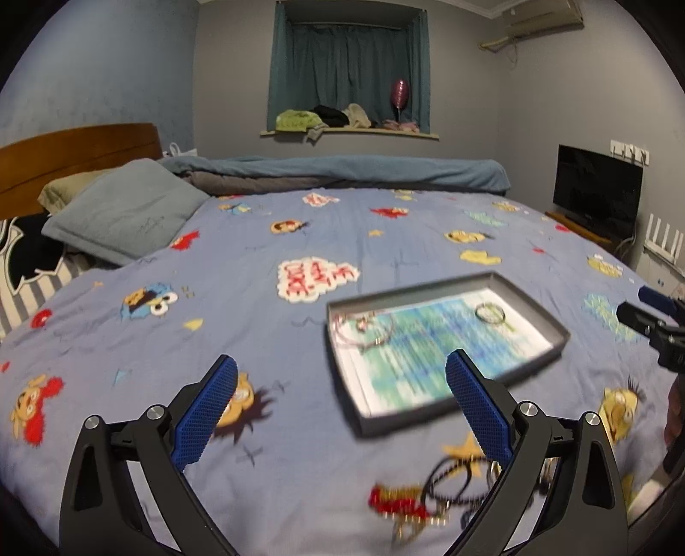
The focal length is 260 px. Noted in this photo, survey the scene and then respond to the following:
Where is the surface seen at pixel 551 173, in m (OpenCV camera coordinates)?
(1.594, -0.838, 1.405)

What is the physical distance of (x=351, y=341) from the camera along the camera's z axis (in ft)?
1.088

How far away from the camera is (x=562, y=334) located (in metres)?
0.258

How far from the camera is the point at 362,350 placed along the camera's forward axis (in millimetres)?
316

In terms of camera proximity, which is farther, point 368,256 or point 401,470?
point 368,256

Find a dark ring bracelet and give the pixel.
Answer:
(491, 315)

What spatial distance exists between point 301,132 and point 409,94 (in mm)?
1268

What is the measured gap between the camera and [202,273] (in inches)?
18.72

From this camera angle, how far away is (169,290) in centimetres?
41.5

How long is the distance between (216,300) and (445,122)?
8.291 ft

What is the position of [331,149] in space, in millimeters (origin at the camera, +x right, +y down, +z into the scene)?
(-100, -1178, 2111)

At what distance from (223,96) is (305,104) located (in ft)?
3.020

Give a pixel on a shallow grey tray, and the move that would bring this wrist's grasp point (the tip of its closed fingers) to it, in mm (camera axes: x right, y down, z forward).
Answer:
[556, 329], offset (295, 29, 140)

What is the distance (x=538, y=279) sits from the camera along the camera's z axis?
0.439m

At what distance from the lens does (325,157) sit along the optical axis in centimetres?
115.8

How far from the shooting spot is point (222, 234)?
2.180 feet

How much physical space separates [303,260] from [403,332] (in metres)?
0.274

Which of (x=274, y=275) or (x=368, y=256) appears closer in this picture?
(x=274, y=275)

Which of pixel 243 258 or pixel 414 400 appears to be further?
pixel 243 258
